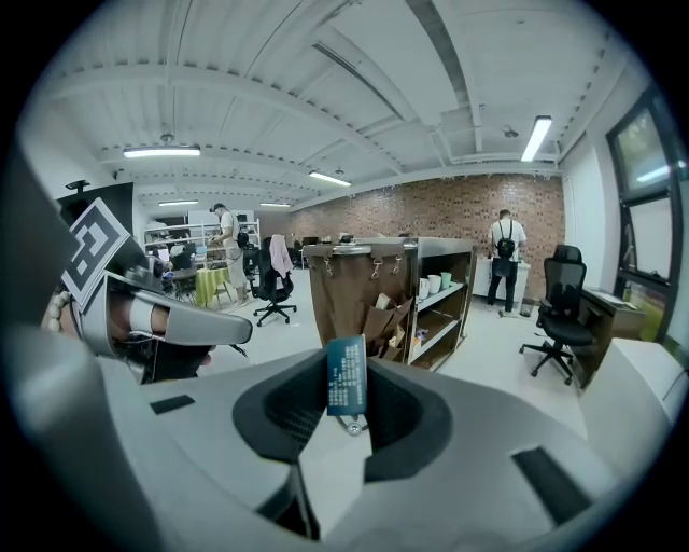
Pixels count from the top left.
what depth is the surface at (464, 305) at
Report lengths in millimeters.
1065 millimeters
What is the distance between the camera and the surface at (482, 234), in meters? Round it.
2.49 meters
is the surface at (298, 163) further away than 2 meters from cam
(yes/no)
Yes
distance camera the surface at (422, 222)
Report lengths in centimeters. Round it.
335 centimeters
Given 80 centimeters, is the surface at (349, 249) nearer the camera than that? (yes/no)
Yes
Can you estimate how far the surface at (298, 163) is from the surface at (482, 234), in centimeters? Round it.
415 centimeters
